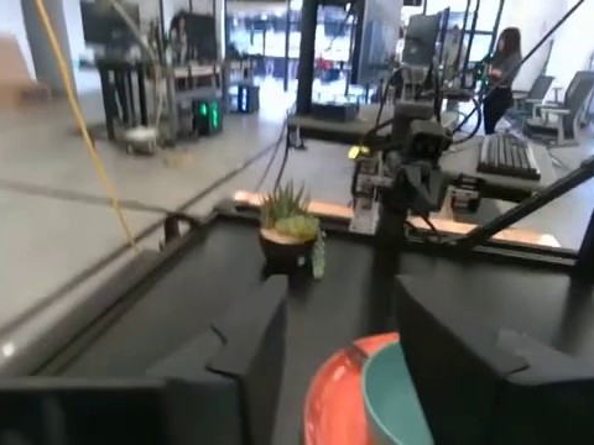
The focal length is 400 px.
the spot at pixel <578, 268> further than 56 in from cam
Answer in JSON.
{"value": false}

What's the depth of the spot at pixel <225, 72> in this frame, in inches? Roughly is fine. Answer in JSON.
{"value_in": 196}

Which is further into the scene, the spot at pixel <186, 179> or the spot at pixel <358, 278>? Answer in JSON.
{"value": "spot at pixel <186, 179>"}

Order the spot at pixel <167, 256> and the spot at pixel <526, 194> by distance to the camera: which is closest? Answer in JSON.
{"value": "spot at pixel <167, 256>"}

